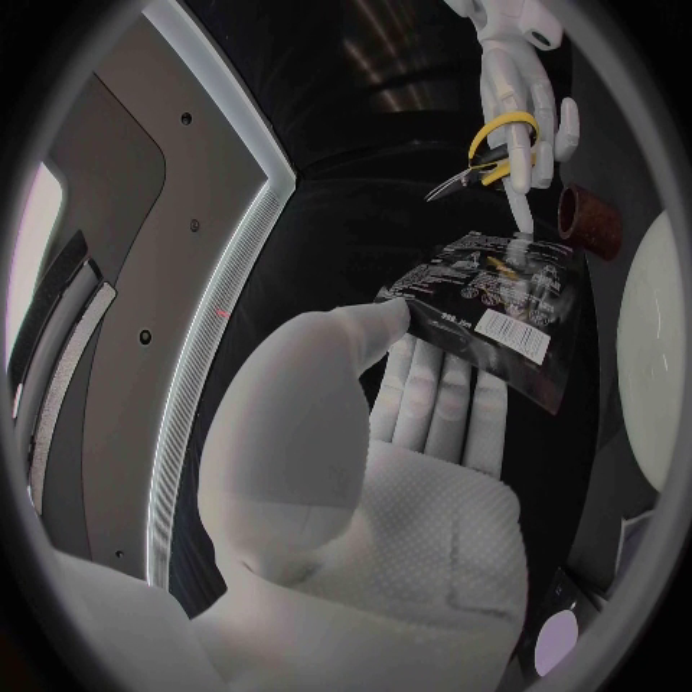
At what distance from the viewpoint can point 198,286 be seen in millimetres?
1037

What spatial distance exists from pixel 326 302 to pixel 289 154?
3.960 ft

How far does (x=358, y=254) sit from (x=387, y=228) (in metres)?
0.17

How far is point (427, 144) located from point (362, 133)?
402 millimetres

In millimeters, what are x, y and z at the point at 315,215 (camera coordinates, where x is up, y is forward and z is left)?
(677, 1142, 212)

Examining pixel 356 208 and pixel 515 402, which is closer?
pixel 515 402

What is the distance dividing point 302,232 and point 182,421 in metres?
1.35

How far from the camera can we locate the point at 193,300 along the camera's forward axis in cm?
102.9

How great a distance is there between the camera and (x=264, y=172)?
1180 mm

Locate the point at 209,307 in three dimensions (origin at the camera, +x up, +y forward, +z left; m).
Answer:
(0.209, 1.119, 0.938)

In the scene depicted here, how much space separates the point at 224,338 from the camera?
1207 millimetres

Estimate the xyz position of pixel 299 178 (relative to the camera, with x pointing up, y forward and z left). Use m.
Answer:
(1.141, 1.389, 0.412)

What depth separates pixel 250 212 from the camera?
3.903 ft

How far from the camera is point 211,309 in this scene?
112.6 centimetres

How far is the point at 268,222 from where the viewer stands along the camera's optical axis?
4.328ft

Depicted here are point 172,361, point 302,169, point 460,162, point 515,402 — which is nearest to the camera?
point 515,402

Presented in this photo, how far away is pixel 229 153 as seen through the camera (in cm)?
94.3

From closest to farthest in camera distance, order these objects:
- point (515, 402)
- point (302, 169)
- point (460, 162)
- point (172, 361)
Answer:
point (515, 402), point (460, 162), point (172, 361), point (302, 169)

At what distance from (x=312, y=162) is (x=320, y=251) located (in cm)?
79.4

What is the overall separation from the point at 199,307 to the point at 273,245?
2.018ft

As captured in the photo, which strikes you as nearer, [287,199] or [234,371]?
[234,371]

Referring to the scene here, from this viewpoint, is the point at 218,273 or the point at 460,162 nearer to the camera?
the point at 460,162

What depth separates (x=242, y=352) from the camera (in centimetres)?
105.3
